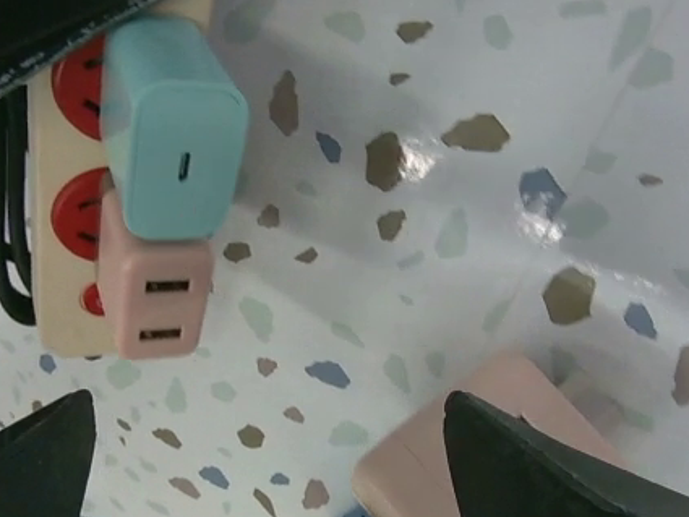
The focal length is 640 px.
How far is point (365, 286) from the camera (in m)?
0.231
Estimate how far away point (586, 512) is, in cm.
8.3
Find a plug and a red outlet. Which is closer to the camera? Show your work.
Plug: at (175, 114), depth ≈ 14.2 cm
Red outlet: at (78, 203), depth ≈ 19.7 cm
Compare the depths: 14.2 < 19.7
Answer: plug
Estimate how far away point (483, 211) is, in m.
0.197
